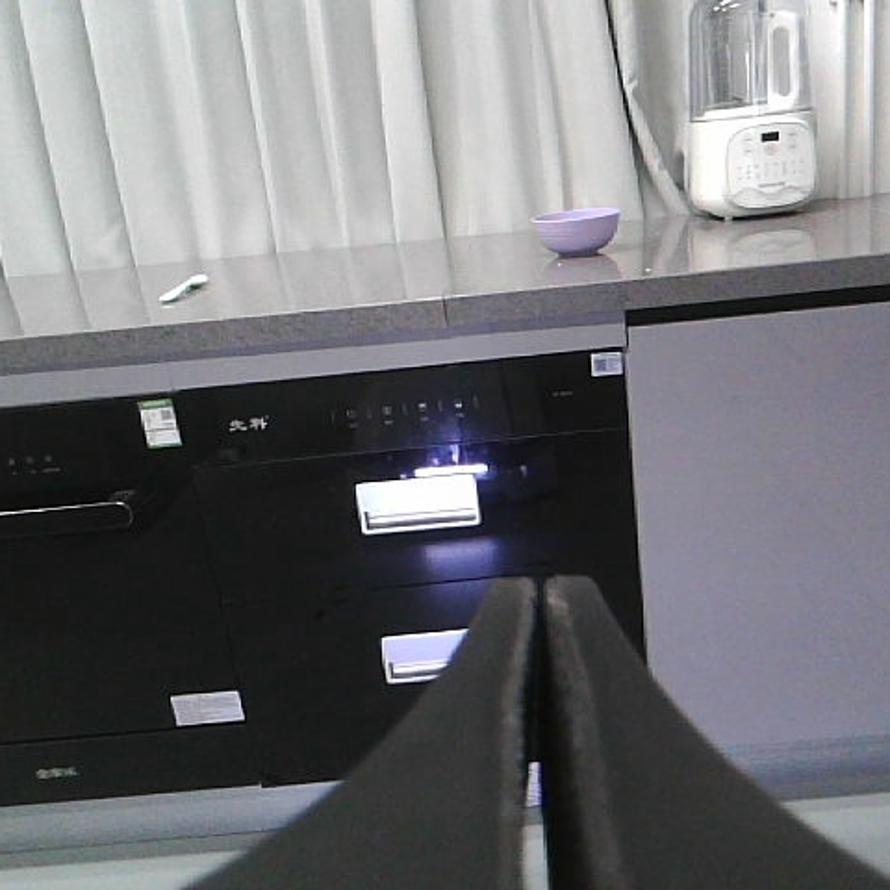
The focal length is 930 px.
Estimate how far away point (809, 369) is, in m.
1.211
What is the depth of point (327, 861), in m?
0.060
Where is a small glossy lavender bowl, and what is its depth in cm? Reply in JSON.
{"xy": [575, 230], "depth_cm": 134.2}
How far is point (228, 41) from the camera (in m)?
1.690
